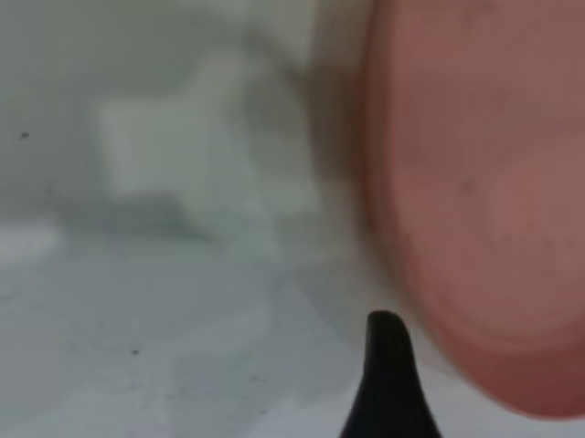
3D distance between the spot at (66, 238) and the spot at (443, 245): 11 centimetres.
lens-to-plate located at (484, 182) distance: 18 centimetres.
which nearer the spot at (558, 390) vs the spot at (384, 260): The spot at (384, 260).
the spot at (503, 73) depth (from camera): 18 centimetres.
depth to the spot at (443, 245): 18 centimetres.
